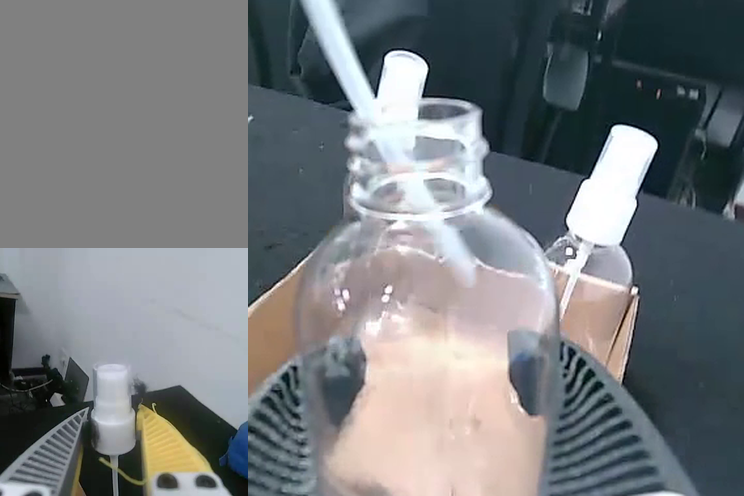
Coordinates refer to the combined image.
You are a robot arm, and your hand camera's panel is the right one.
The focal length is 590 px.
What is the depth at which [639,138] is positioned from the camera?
0.658ft

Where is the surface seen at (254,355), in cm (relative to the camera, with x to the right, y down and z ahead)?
(-10.1, 4.5, 24.6)

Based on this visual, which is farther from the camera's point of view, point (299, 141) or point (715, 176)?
point (715, 176)

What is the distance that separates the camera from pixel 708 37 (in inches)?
47.97

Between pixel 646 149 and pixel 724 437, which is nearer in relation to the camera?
pixel 646 149

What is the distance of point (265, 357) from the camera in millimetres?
253

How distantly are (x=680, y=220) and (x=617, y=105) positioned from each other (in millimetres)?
838

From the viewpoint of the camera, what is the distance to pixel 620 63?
1275mm

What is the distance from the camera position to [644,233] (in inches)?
15.56

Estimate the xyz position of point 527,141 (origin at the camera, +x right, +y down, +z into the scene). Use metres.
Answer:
(0.045, -0.151, 0.846)

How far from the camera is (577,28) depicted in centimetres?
91.8

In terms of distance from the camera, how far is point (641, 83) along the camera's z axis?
1211 millimetres

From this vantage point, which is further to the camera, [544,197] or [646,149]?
[544,197]

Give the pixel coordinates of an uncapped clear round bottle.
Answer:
[417, 261]

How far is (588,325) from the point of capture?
23.1cm

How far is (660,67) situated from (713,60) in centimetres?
10.2

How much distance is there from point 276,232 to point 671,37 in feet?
3.606

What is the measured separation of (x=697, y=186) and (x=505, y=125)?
1.958 ft
